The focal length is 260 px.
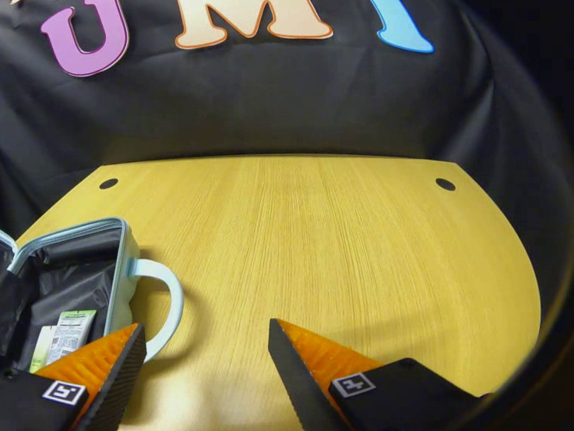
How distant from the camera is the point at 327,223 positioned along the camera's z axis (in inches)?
17.60

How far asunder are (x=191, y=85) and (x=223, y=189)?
31.2 cm

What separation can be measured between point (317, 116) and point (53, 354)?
73.4cm

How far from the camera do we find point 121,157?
62.2 centimetres

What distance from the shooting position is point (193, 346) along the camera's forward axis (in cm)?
24.1

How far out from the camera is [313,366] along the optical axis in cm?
9.6

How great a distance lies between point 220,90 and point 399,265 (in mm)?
564

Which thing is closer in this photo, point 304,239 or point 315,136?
point 304,239

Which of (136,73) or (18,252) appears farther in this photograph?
(136,73)

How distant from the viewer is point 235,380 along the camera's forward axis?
8.39 inches

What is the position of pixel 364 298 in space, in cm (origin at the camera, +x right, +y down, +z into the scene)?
(11.4, 12.1, 31.7)

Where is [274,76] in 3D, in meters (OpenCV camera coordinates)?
(-0.001, -0.371, 0.522)

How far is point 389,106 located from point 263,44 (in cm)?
35.8

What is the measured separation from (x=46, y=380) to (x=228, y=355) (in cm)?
22.8

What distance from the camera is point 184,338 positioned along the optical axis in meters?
0.249

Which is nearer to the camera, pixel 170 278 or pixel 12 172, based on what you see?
pixel 170 278

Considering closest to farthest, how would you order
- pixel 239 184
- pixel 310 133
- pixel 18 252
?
pixel 18 252 < pixel 239 184 < pixel 310 133

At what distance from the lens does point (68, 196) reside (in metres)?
0.505

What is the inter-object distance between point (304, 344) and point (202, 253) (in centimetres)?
29.0

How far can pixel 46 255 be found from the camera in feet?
0.861

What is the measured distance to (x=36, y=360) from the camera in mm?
136

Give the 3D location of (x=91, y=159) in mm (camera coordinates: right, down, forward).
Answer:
(-603, -217, 606)

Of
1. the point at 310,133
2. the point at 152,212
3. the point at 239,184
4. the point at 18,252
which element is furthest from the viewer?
the point at 310,133
